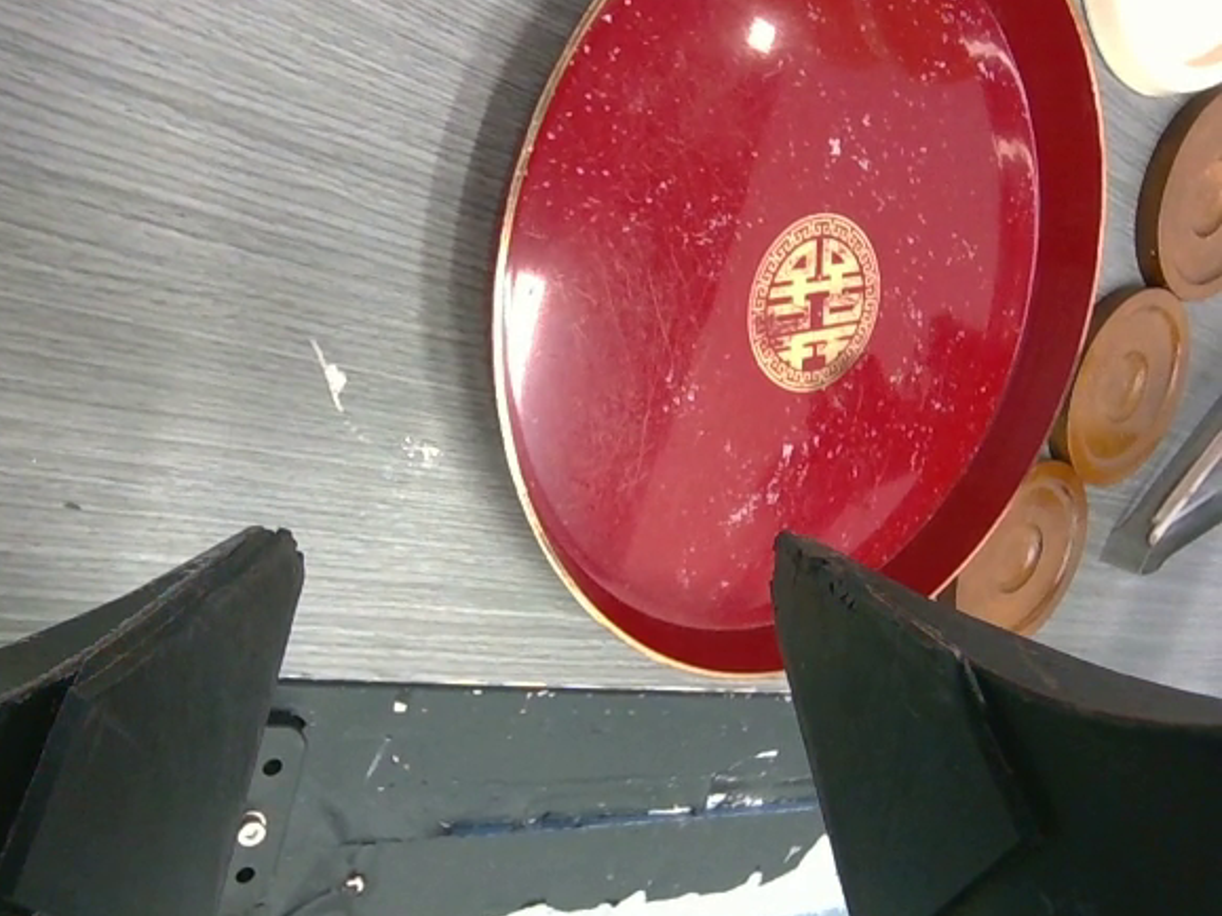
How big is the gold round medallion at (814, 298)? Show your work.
Physical span ≈ 6.9 cm
Edges: (805, 390), (823, 214)
Span in pixels = √((823 − 805)² + (390 − 214)²) = 177 px
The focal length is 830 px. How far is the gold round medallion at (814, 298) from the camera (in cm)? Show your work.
Distance = focal length × physical span / span in pixels = 830 × 6.9 / 177 = 32.4 cm
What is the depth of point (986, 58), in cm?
33.6
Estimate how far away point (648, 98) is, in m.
0.27
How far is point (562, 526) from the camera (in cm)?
29.9
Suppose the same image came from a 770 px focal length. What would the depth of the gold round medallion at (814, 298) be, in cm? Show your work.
Distance = focal length × physical span / span in pixels = 770 × 6.9 / 177 = 30.0 cm
